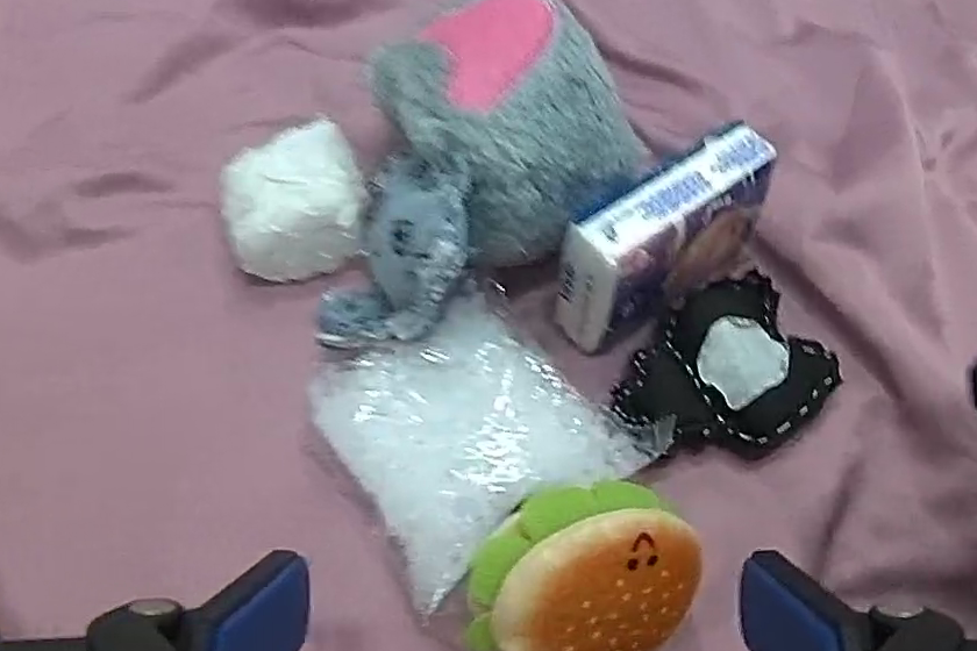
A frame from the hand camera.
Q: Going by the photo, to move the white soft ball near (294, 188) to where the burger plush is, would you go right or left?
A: Right.
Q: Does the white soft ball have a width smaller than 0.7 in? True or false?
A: False.
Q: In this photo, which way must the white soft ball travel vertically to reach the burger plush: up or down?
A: Down.
